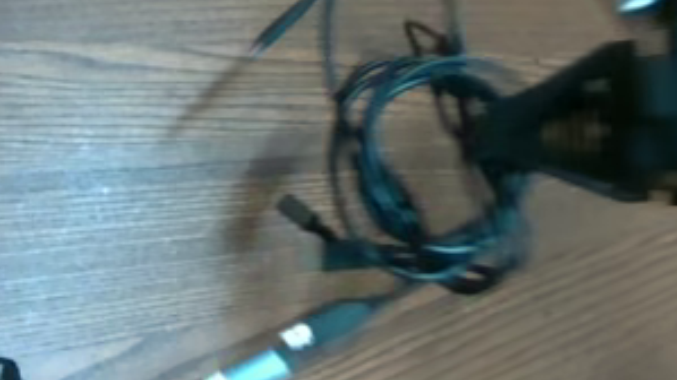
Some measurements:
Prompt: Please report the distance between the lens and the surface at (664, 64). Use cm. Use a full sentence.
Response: The camera is separated from the surface at (664, 64) by 29.9 centimeters.

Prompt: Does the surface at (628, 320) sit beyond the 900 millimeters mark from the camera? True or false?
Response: false

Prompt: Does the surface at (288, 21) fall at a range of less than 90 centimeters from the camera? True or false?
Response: true

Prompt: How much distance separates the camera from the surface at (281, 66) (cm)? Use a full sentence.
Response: Looking through the camera, the surface at (281, 66) is about 47.1 centimeters away.

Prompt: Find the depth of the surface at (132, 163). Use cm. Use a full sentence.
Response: The surface at (132, 163) appears at a camera distance of 41.1 centimeters.

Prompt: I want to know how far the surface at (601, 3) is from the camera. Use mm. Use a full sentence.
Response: The estimated depth of the surface at (601, 3) from the camera is 652 millimeters.

